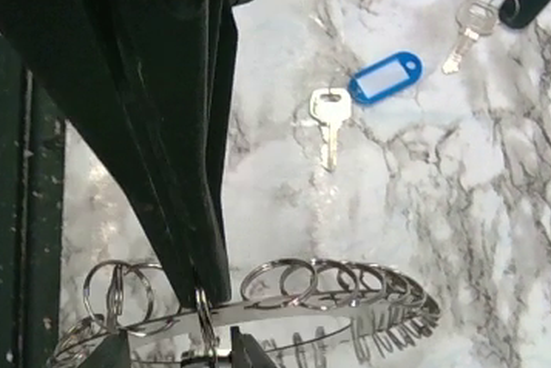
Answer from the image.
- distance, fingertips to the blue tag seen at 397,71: 29.8 cm.
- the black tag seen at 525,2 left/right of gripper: Right.
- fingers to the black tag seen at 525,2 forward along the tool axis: 28.6 cm.
